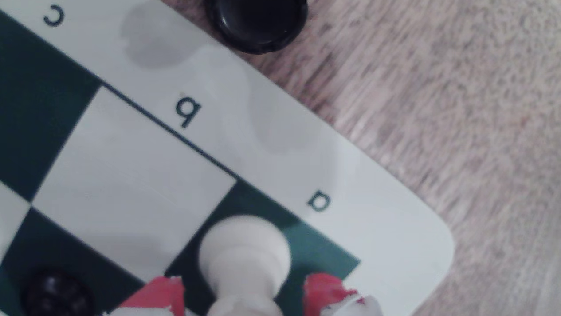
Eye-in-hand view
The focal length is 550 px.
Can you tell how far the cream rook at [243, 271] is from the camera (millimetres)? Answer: 113 millimetres
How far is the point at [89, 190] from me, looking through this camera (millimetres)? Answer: 123 millimetres
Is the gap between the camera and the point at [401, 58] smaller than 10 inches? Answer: Yes
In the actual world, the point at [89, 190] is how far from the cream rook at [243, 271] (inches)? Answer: 1.6 inches
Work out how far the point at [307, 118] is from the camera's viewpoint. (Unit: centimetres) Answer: 12.0 centimetres
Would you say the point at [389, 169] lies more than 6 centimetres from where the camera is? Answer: Yes
